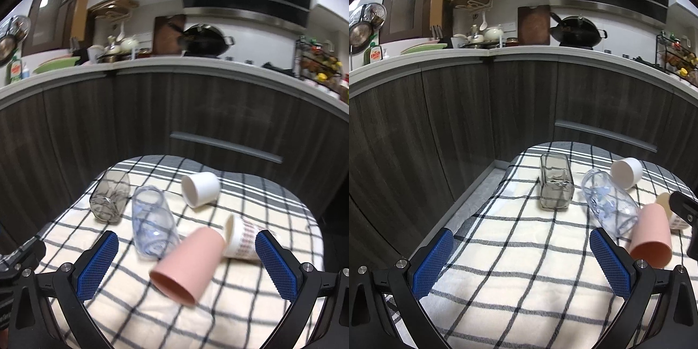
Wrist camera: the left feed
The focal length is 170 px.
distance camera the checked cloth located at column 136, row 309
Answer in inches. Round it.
around 7 inches

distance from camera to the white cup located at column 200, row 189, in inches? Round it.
around 12 inches

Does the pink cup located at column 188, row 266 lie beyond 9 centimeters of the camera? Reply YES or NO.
YES

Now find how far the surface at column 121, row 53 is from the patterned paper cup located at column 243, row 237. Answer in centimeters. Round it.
around 145 centimeters

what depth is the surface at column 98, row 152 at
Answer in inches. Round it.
around 35 inches

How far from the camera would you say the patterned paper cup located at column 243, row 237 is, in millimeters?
around 211 millimeters

